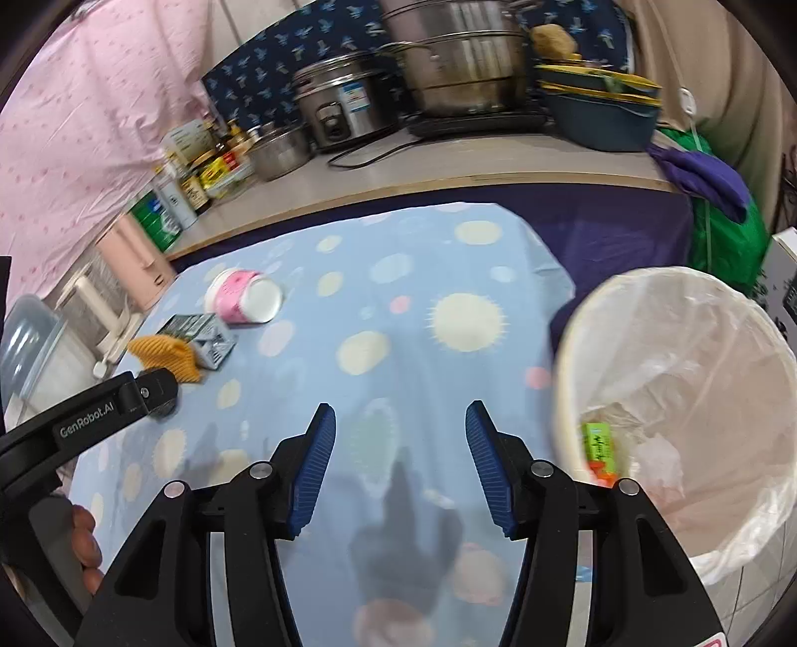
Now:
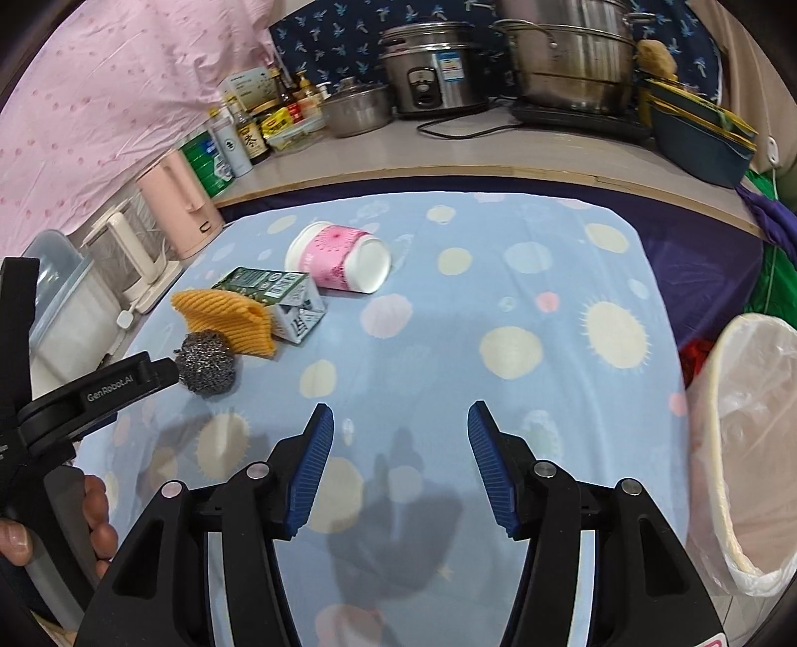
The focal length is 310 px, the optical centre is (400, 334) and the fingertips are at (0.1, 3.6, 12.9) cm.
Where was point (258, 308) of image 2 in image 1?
[181, 345]
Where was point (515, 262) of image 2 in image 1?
[378, 275]
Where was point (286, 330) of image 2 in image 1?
[204, 360]
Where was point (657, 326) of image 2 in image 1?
[520, 306]
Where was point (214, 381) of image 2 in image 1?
[160, 405]
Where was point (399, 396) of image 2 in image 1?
[279, 399]
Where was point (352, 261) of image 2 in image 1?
[245, 299]
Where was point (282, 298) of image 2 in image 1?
[196, 335]
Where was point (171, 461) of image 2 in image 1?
[137, 476]
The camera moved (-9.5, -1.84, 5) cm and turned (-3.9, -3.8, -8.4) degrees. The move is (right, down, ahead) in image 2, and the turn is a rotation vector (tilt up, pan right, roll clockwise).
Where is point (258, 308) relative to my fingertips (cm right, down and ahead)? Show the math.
In image 1: (181, 345)
Lens distortion: too large to triangulate
Depth by eye ~ 22.7 cm
Right of the camera ~ -11.3 cm
Down from the camera ~ -2.1 cm
From the fingertips = (right, down, depth) - fingertips = (-11.3, -2.1, 22.7) - (0.1, 3.6, 12.9) = (-11.4, -5.7, 9.8) cm
Is that point where the fingertips would close? no
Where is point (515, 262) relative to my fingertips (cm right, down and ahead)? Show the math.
In image 1: (378, 275)
Lens distortion: too large to triangulate
Depth by eye ~ 26.3 cm
Right of the camera ~ 10.5 cm
Down from the camera ~ -6.6 cm
From the fingertips = (right, down, depth) - fingertips = (10.5, -6.6, 26.3) - (0.1, 3.6, 12.9) = (10.4, -10.2, 13.4) cm
Is that point where the fingertips would close? no
